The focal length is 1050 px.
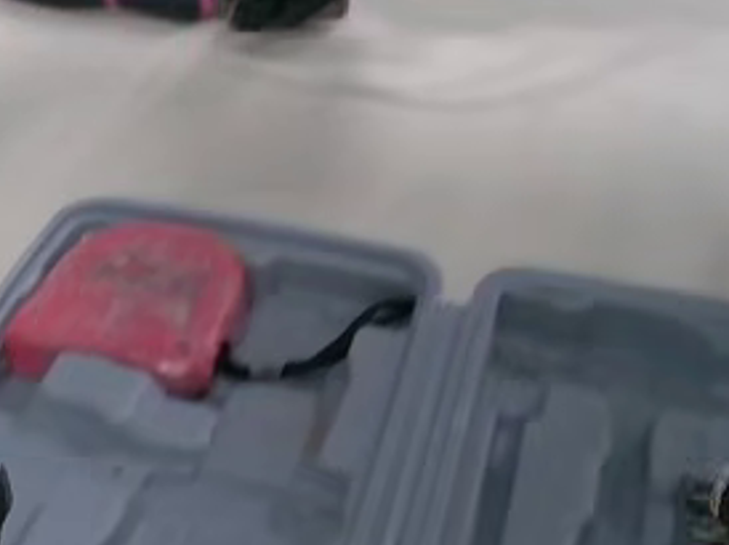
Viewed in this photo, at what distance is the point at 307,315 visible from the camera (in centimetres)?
30.3

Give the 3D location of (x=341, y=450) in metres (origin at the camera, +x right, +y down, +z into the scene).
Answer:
(-0.006, 0.044, 0.256)

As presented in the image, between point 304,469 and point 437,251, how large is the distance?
0.355 ft

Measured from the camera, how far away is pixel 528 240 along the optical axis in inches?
13.62

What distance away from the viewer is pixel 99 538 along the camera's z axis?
235 mm

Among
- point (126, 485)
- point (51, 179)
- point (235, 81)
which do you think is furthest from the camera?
point (235, 81)

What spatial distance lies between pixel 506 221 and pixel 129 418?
0.149 metres

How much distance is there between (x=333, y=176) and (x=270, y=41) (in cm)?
9.8

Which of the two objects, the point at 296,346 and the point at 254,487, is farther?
the point at 296,346

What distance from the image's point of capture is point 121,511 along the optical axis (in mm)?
242

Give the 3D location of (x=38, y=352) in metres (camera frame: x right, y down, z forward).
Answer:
(-0.089, 0.022, 0.279)

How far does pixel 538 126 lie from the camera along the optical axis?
0.400 m

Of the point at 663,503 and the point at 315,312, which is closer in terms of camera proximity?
the point at 663,503

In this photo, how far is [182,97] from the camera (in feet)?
1.340

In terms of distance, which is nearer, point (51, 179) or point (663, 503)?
point (663, 503)

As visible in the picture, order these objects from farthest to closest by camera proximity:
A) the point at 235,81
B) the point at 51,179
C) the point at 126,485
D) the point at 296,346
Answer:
the point at 235,81, the point at 51,179, the point at 296,346, the point at 126,485

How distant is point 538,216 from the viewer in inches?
14.04

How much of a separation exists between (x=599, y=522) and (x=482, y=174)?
0.520ft

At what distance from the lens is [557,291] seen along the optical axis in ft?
0.977

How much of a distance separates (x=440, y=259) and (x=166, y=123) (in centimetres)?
12.4

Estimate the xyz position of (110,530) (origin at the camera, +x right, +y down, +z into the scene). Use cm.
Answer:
(-6.0, 6.1, 23.7)

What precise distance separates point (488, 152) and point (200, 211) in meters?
0.114

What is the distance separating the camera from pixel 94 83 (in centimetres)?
41.4
